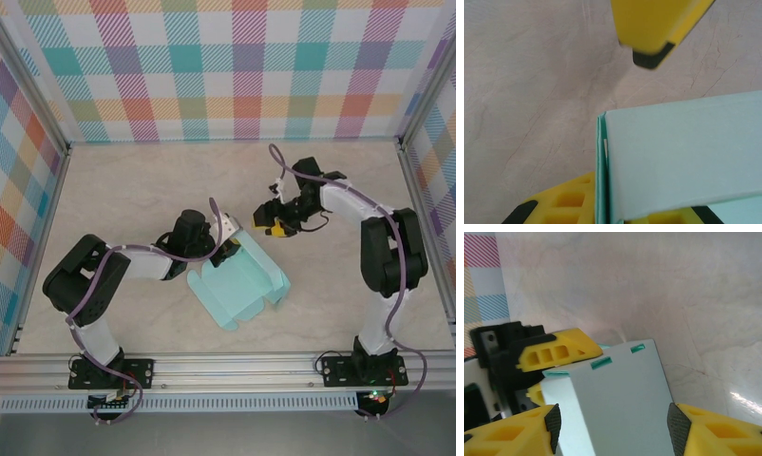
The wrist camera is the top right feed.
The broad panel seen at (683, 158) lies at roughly 5.4 cm from the camera.
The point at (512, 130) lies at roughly 18.2 cm from the camera.
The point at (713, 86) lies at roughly 20.9 cm from the camera.
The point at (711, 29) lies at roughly 27.3 cm from the camera.
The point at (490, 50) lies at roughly 25.4 cm from the camera.
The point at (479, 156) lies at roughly 16.7 cm from the camera.
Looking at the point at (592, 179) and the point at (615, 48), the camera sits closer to the point at (592, 179).
